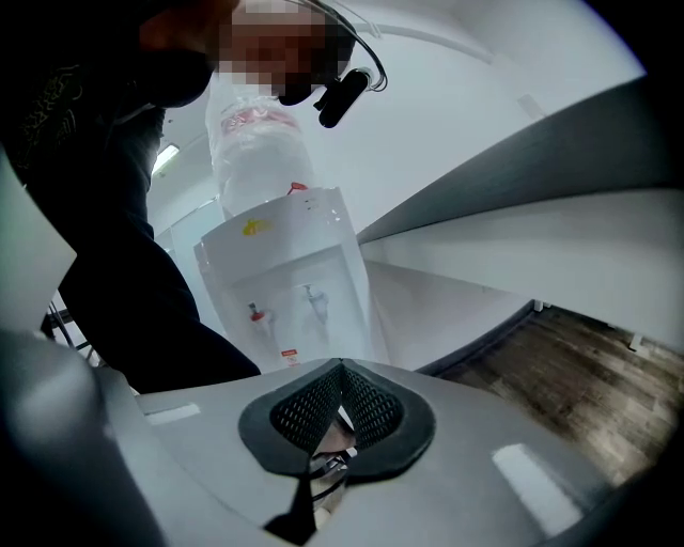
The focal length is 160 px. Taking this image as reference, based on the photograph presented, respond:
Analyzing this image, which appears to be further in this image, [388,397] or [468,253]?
[468,253]

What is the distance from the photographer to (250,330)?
0.849 ft

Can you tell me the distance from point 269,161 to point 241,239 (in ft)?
0.579

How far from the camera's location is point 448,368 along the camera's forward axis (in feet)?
2.200

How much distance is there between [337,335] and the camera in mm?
294

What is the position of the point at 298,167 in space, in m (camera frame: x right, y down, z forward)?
(-0.095, -0.227, 0.305)

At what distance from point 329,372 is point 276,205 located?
0.233m

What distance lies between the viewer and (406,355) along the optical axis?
64.8 centimetres

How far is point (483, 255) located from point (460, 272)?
0.101 feet

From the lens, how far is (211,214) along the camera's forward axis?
209.6cm

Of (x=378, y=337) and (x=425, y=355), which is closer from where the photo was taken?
(x=378, y=337)

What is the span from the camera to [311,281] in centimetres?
26.0

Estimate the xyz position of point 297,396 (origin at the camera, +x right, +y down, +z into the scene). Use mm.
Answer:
(-22, 61, 66)

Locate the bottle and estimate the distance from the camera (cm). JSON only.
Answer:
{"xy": [257, 140], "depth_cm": 24.8}

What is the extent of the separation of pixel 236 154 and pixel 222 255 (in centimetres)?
21.5

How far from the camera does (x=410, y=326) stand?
631 mm

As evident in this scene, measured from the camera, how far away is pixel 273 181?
0.285m

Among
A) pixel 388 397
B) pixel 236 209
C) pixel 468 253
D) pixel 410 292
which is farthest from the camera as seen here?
pixel 410 292
